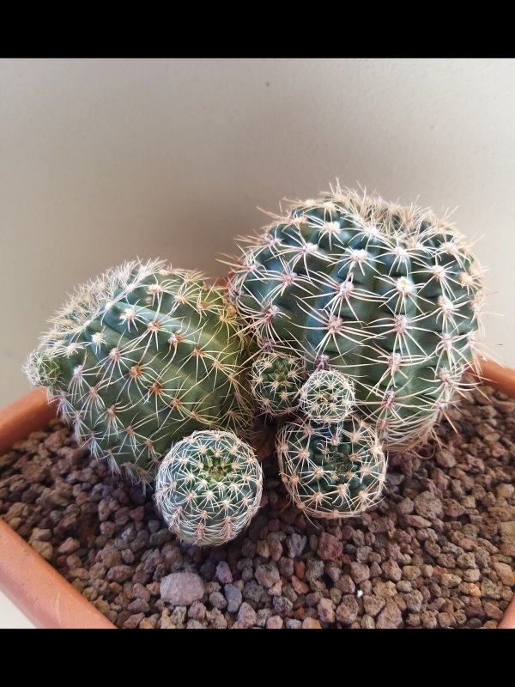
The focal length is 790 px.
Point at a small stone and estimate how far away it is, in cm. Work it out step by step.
Position in the image: (182, 588)
Opposite edges: (160, 590), (203, 586)
Apparent span = √((203 − 160)² + (590 − 586)²) = 43 px
True span ≈ 1.4 cm
Distance = focal length × true span ÷ apparent span = 790 × 1.4 ÷ 43 = 25.7 cm
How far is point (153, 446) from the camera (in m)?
0.25
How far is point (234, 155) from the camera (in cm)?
34.3
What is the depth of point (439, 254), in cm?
25.2
